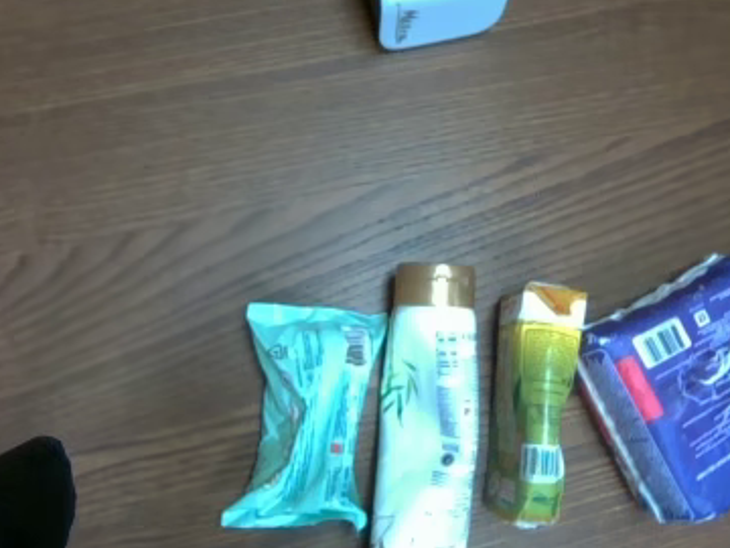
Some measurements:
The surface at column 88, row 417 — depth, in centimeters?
Approx. 40.0 centimeters.
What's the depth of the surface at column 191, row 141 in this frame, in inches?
Approx. 16.9 inches.
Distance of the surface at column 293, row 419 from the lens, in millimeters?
Approx. 387 millimeters.
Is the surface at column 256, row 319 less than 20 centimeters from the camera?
No.
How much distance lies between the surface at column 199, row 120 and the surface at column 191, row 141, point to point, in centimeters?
Approx. 1.5 centimeters.
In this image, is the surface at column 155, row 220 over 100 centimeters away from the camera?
No.
